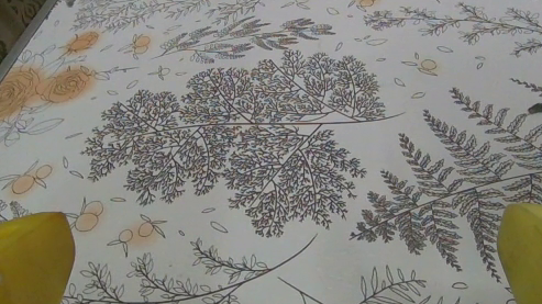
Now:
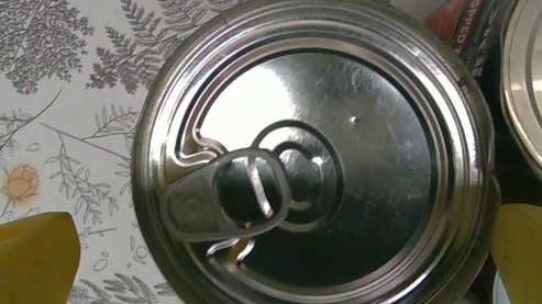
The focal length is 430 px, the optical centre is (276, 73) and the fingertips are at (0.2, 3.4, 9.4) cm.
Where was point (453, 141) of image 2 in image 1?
out of view
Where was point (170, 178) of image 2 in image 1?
out of view
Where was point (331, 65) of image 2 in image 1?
out of view
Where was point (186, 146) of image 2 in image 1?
out of view
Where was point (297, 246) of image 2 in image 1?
out of view
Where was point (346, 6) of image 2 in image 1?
out of view
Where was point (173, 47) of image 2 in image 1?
[472, 201]
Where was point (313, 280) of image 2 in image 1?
out of view
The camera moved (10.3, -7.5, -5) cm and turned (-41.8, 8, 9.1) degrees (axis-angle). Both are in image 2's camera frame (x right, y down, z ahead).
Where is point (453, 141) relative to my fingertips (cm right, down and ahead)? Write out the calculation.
In image 1: out of view, so can't triangulate
Depth ≈ 9.8 cm
Right of the camera = (x - centre x) · depth / focal length = (453 - 276) · 9.8 / 430 = 4.0 cm
Down from the camera = (y - centre y) · depth / focal length = (141 - 73) · 9.8 / 430 = 1.5 cm
From the fingertips = (right, down, depth) - fingertips = (4.0, 1.5, 9.8) - (0.2, 3.4, 9.4) = (3.8, -1.9, 0.4) cm
Between the fingers? maybe
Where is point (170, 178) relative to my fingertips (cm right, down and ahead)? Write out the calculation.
In image 1: out of view, so can't triangulate
Depth ≈ 10.2 cm
Right of the camera = (x - centre x) · depth / focal length = (170 - 276) · 10.2 / 430 = -2.5 cm
Down from the camera = (y - centre y) · depth / focal length = (178 - 73) · 10.2 / 430 = 2.5 cm
From the fingertips = (right, down, depth) - fingertips = (-2.5, 2.5, 10.2) - (0.2, 3.4, 9.4) = (-2.7, -0.9, 0.8) cm
Between the fingers? maybe
